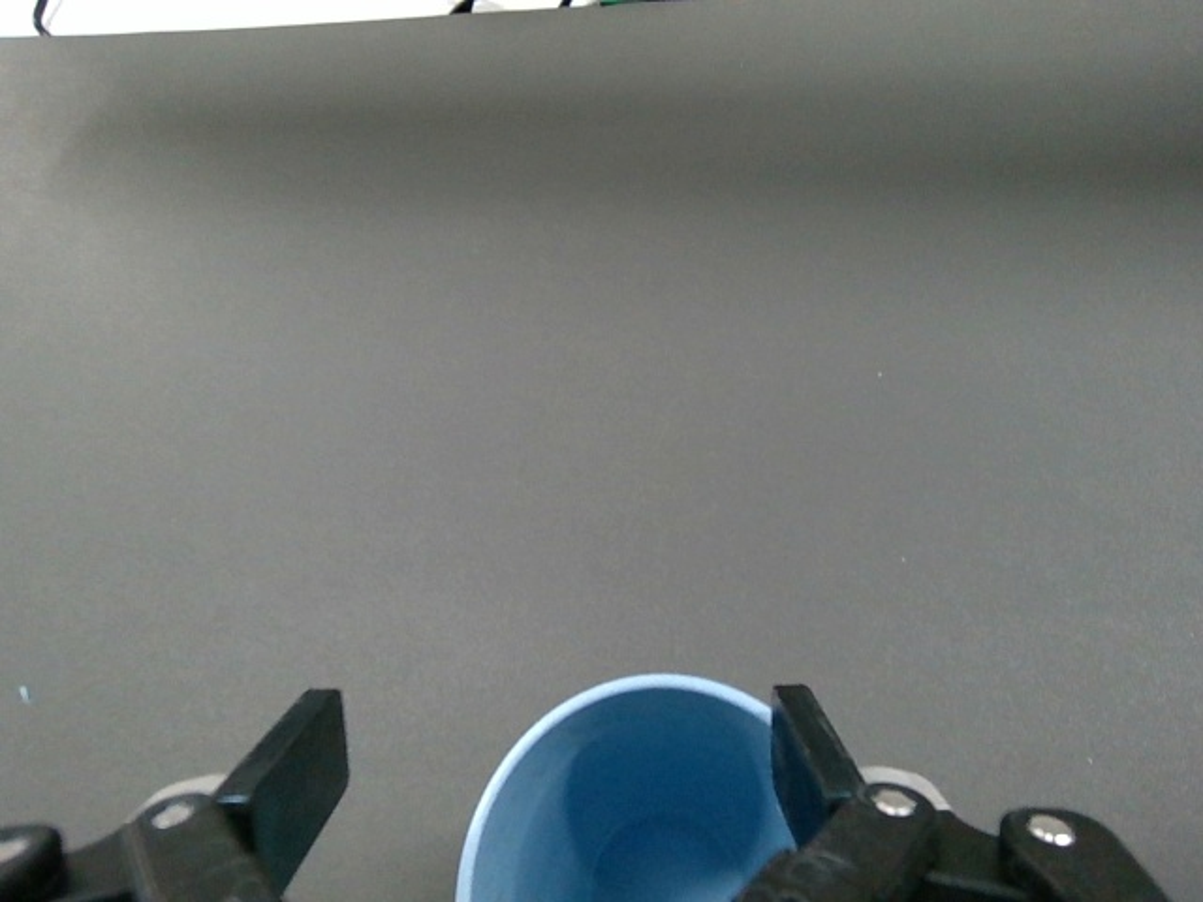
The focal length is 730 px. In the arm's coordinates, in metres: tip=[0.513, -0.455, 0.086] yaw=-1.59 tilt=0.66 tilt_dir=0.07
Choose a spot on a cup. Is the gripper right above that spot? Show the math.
Cup: pixel (632, 797)
Where the gripper would land: (575, 756)
Error right in the image ~ 0.012 m
Error up in the image ~ -0.004 m
Image right, in the arm's axes = (cos(yaw), sin(yaw)) = (cos(-1.59), sin(-1.59)) = (-0.019, -1.000)
Image up, in the arm's axes = (-sin(yaw), cos(yaw)) = (1.000, -0.019)
Move = error right * image right + error up * image up = 0.012 * (-0.019, -1.000) + (-0.004) * (1.000, -0.019) = (-0.004, -0.012) m
Target = tip + move = (0.513, -0.455) + (-0.004, -0.012) = (0.509, -0.467) m
Length of the move = sqrt((-0.004)**2 + (-0.012)**2) = 0.013 m
Lined up (within 0.02 m)? 0.013 < 0.02, so yes
